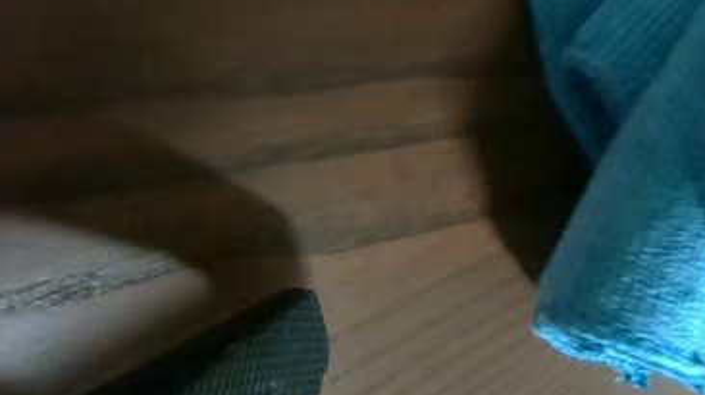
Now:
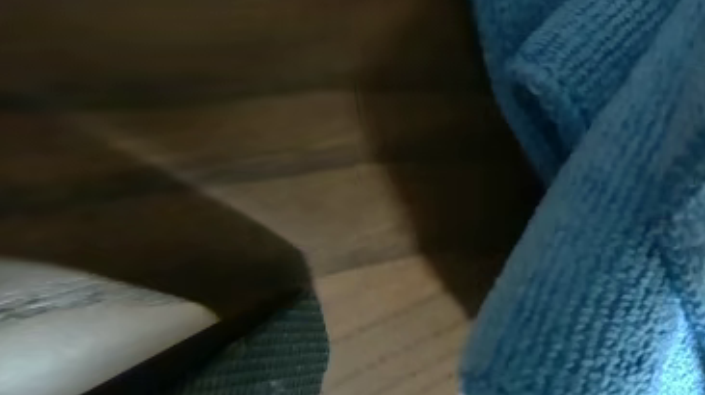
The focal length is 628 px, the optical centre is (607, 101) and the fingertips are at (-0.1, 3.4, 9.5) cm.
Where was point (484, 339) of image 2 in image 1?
[562, 276]
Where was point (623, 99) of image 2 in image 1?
[664, 79]
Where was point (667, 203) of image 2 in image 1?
out of view
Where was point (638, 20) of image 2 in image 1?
[672, 11]
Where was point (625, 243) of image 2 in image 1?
[676, 195]
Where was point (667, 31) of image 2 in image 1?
[698, 20]
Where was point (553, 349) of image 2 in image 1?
[622, 281]
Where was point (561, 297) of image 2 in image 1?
[625, 240]
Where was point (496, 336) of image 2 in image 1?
[573, 272]
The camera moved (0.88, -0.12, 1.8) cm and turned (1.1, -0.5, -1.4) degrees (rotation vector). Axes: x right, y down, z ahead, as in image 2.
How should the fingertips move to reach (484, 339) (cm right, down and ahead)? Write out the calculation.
In image 1: (562, 276)
Lens distortion: small
With the camera's turn undone = (562, 276) rotated by (-1.1, 0.5, 1.4) degrees = (563, 288)
Parallax in x = 563 - 484 = 79 px
Pixels from centre = 563 - 607 = -44 px
Depth = (focal length × move right - pixels from centre × move ahead) / parallax = (628 × 0.88 - (-44) × 1.8) / 79 = (552.64 - (-79.2)) / 79 = 631.84 / 79 = 8.0 cm
Right of the camera = (x - centre x) × depth / focal length = (484 - 607) × 8.0 / 628 = -1.6 cm
Down from the camera = (y - centre y) × depth / focal length = (339 - 101) × 8.0 / 628 = 3.0 cm
Offset = (right, down, depth) - fingertips = (-1.6, 3.0, 8.0) - (-0.1, 3.4, 9.5) = (-1.5, -0.4, -1.5) cm
Between the fingers? yes
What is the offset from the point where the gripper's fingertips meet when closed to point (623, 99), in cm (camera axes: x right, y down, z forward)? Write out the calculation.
In image 1: (664, 79)
Lens distortion: small
With the camera's turn undone = (664, 79) rotated by (-1.1, 0.5, 1.4) degrees = (670, 93)
Parallax in x = 670 - 623 = 47 px
Pixels from centre = 670 - 607 = 63 px
Depth = (focal length × move right - pixels from centre × move ahead) / parallax = (628 × 0.88 - 63 × 1.8) / 47 = (552.64 - 113.4) / 47 = 439.24 / 47 = 9.3 cm
Right of the camera = (x - centre x) × depth / focal length = (623 - 607) × 9.3 / 628 = 0.2 cm
Down from the camera = (y - centre y) × depth / focal length = (99 - 101) × 9.3 / 628 = 0.0 cm
Offset = (right, down, depth) - fingertips = (0.2, 0.0, 9.3) - (-0.1, 3.4, 9.5) = (0.3, -3.4, -0.2) cm
Between the fingers? no
